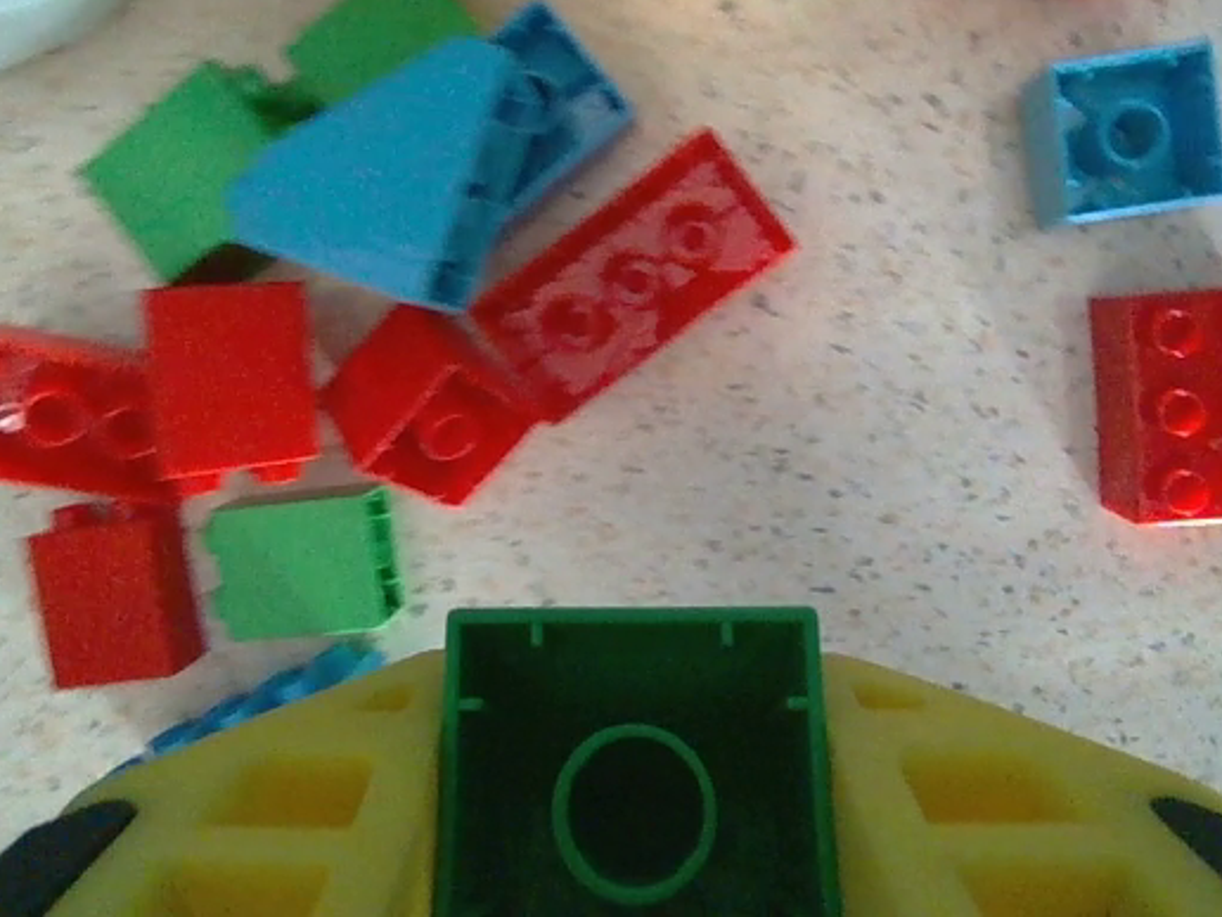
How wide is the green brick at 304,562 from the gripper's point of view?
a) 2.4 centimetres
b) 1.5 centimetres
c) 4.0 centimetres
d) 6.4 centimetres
c
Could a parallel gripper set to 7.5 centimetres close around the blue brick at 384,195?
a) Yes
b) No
a
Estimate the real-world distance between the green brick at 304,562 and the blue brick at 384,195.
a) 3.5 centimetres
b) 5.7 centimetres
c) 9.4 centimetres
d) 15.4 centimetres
c
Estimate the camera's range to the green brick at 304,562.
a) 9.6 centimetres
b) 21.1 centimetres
b
